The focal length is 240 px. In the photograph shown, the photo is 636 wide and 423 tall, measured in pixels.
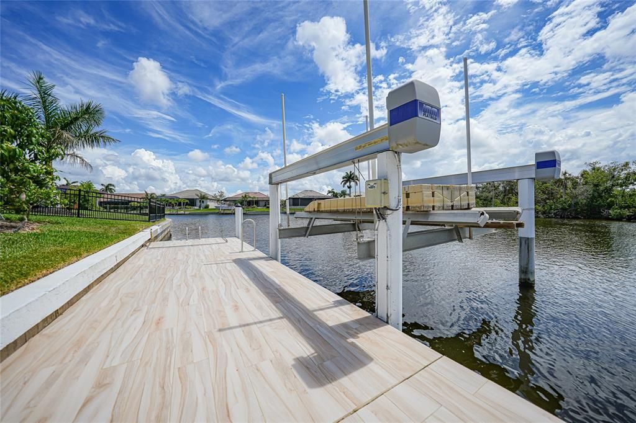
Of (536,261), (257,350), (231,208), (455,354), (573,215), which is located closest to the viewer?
(257,350)

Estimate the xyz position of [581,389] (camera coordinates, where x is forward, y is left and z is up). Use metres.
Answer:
(2.76, -3.07, -2.08)

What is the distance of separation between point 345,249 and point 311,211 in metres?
4.24

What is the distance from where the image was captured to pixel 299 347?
2.29 meters

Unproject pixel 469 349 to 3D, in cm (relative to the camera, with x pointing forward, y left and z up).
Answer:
(354, -227, -206)

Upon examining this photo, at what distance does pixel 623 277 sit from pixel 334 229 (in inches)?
308

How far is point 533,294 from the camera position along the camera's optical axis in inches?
221

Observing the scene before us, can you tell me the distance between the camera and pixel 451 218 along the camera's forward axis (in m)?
3.73

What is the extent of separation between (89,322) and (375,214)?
3506 mm

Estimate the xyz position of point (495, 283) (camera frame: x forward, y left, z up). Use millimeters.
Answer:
(6371, -4787, -1930)

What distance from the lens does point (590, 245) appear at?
405 inches

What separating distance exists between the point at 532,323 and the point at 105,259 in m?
7.74

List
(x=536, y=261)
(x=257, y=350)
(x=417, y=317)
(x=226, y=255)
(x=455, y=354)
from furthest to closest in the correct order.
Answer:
(x=536, y=261) → (x=226, y=255) → (x=417, y=317) → (x=455, y=354) → (x=257, y=350)

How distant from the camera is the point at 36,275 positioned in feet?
9.45

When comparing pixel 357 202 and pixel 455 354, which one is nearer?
pixel 455 354

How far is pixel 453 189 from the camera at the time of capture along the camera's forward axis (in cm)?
450

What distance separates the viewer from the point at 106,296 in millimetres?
3428

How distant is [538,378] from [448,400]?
2.36 m

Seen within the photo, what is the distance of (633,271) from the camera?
6797mm

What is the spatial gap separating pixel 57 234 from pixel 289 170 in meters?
5.16

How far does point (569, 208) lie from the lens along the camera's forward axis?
80.7ft

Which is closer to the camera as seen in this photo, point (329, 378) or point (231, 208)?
point (329, 378)

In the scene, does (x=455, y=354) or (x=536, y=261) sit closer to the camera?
(x=455, y=354)
